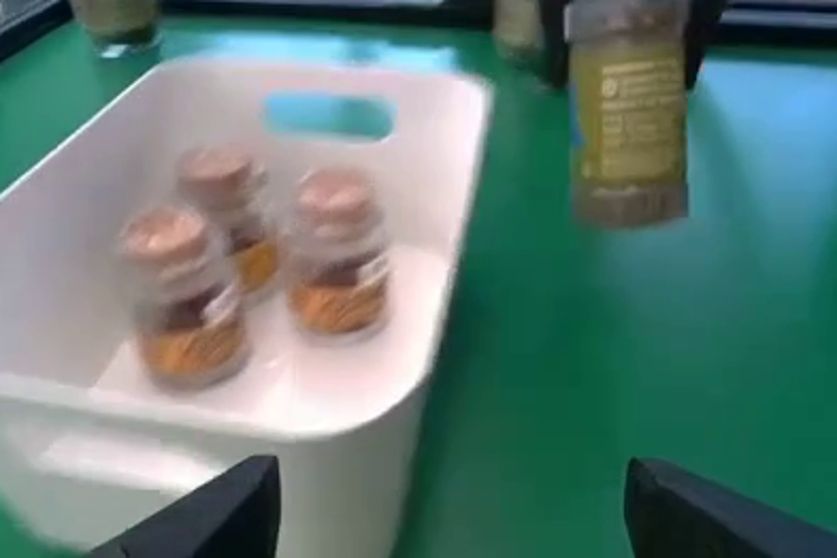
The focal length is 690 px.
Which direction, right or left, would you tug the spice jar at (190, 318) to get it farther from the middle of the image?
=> left
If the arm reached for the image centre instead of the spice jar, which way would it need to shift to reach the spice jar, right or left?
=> left
